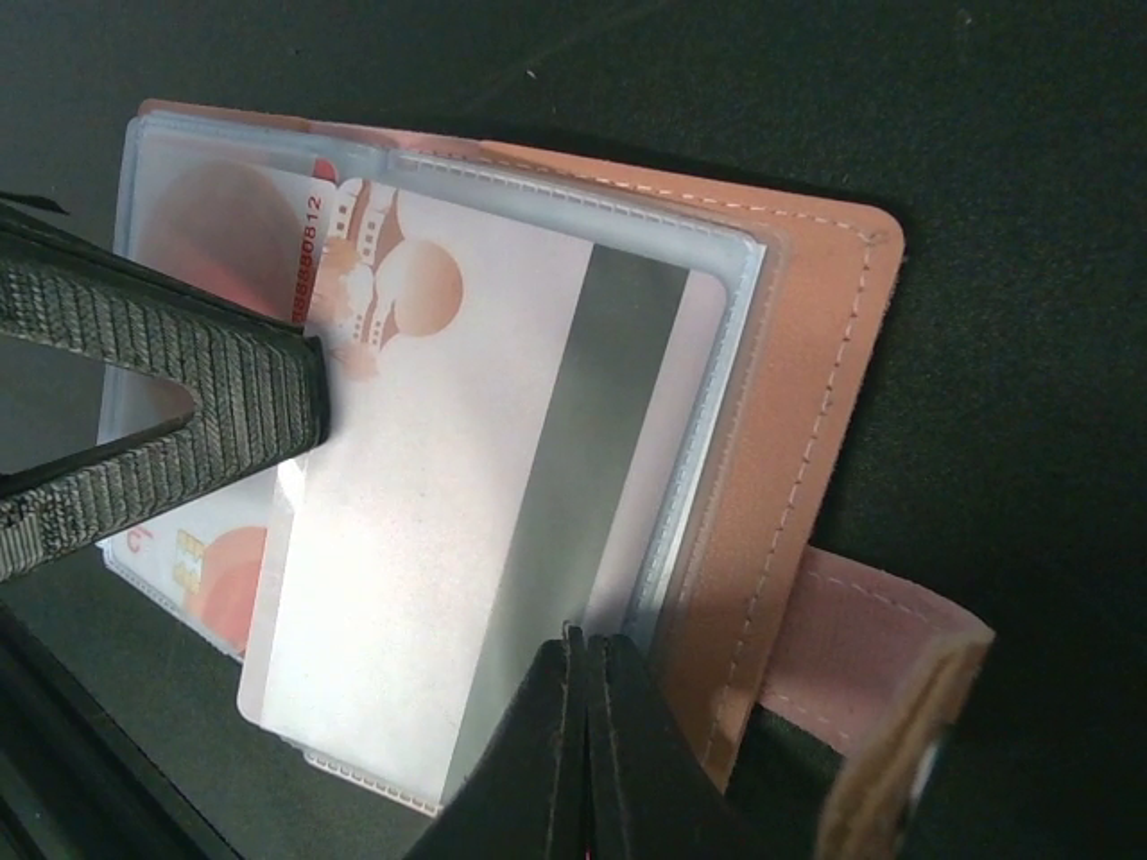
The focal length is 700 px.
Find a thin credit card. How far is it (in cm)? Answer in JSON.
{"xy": [515, 362], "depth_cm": 9.5}
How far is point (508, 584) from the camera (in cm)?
9.8
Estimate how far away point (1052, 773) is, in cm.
7.4
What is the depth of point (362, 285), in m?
0.105
